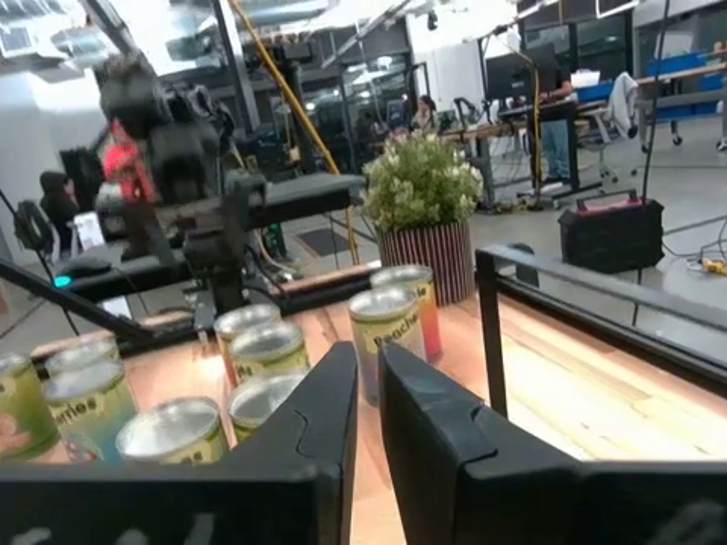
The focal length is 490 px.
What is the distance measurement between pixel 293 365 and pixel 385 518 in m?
0.135

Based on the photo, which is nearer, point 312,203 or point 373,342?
point 373,342

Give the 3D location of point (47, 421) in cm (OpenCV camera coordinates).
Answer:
(-33.5, 15.8, 49.2)

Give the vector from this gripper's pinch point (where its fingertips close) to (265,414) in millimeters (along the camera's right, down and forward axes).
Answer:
(-65, 72, 202)

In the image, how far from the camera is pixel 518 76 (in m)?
4.074

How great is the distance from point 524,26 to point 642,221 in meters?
3.195

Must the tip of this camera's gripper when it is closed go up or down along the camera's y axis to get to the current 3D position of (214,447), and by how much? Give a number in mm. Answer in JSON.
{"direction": "down", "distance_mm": 91}

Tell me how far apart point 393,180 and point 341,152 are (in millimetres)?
4544

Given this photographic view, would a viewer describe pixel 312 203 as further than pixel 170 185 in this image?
Yes

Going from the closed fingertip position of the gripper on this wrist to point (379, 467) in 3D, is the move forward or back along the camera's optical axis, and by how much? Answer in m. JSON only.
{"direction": "forward", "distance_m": 0.278}

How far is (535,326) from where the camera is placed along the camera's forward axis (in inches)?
22.96

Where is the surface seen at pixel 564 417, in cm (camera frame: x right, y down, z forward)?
(16.4, 11.9, 41.5)

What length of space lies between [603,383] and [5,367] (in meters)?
0.574

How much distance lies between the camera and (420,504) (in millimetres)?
81

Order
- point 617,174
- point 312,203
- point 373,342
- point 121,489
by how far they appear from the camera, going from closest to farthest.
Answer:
point 121,489, point 373,342, point 312,203, point 617,174

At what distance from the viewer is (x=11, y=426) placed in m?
0.462

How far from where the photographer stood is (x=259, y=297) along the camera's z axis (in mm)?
796

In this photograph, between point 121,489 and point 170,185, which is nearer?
point 121,489

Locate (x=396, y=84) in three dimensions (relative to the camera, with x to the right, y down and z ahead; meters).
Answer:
(0.324, -1.936, 5.089)

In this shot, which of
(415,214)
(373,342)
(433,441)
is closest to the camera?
(433,441)

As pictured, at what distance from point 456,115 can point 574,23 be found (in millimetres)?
1594

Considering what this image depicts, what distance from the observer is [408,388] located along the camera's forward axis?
0.085 meters

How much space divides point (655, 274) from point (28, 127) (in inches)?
201.39

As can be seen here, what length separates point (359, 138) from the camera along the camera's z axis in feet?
16.500

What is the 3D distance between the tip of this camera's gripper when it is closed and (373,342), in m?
0.341

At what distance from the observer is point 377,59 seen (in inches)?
197.65

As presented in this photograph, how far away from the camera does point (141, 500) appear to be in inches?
1.35
